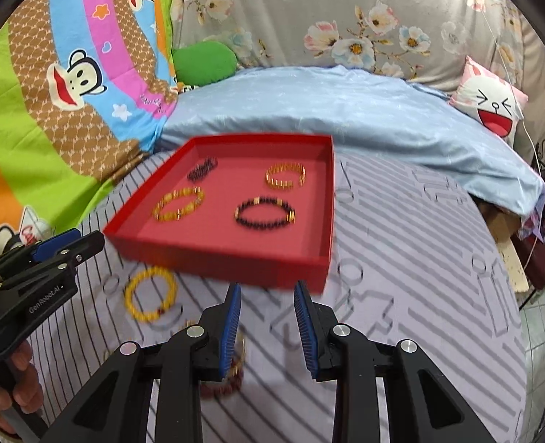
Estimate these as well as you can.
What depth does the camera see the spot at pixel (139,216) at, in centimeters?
~26.1 cm
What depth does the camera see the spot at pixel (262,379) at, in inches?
~5.5 in
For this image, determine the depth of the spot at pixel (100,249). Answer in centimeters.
~14.9 cm
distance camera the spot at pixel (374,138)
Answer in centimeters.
~41.2 cm
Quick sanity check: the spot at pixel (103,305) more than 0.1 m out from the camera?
yes
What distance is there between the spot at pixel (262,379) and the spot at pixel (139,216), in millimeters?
~243 mm
